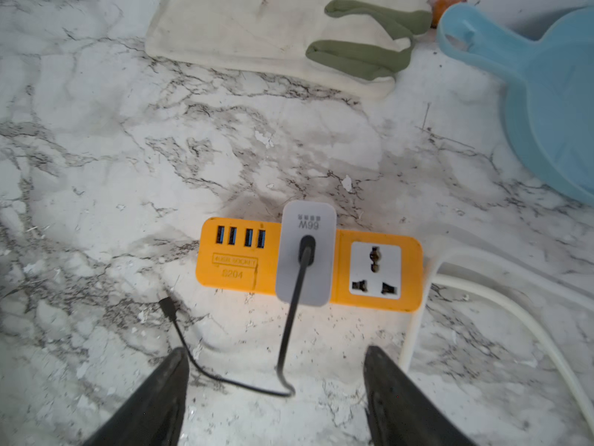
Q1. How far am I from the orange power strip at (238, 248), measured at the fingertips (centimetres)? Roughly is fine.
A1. Roughly 10 cm.

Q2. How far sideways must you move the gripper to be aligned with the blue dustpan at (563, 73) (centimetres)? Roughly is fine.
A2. Approximately 24 cm to the right.

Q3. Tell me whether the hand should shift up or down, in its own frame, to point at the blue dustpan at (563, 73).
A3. Shift up.

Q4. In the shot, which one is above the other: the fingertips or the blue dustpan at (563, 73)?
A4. The blue dustpan at (563, 73) appears above the fingertips in the shot.

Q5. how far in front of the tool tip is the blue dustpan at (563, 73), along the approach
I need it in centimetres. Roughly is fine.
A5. The blue dustpan at (563, 73): 17 cm.

